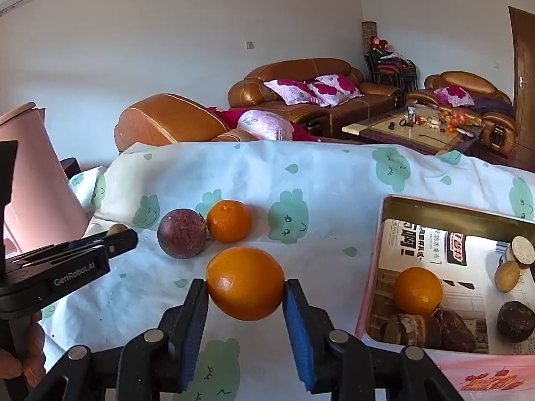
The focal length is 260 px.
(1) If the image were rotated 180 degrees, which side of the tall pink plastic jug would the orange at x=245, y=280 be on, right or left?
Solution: left
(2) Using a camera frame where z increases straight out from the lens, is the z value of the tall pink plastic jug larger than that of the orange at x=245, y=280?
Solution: yes
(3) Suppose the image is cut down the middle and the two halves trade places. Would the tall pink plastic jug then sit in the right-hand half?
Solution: yes
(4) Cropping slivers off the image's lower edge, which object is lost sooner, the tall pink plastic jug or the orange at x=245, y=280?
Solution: the orange
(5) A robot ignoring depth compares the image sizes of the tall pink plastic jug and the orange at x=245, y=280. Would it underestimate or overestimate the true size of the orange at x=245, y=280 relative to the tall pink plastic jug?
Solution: overestimate
